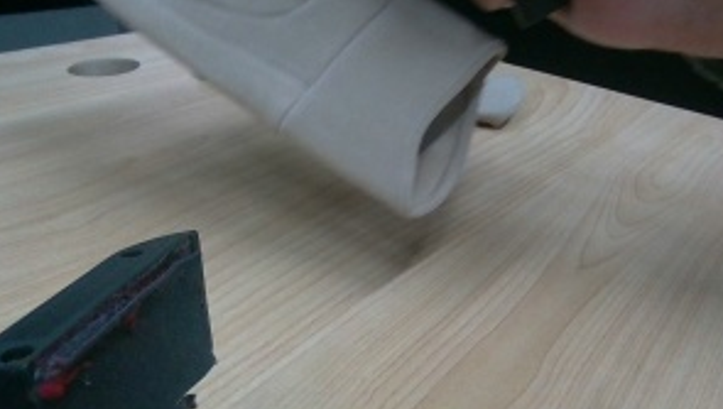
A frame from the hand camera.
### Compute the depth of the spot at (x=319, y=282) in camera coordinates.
20.7 cm

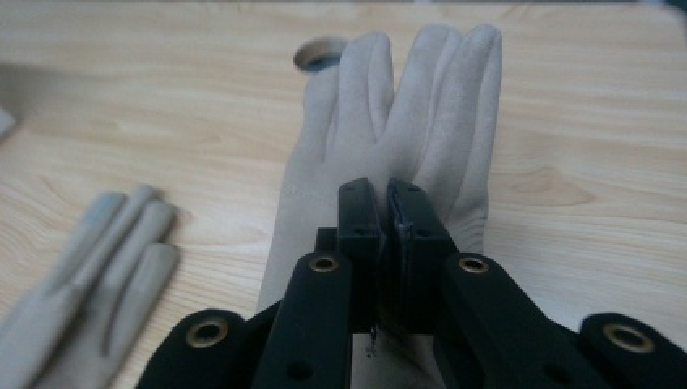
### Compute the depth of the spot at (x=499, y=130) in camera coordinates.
21.3 cm

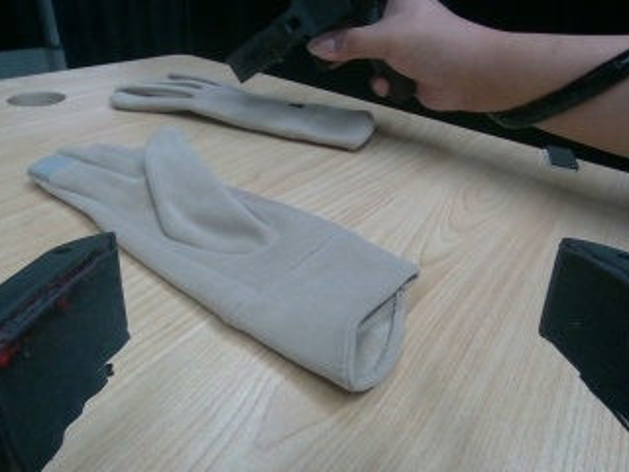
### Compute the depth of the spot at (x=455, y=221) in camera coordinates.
27.0 cm

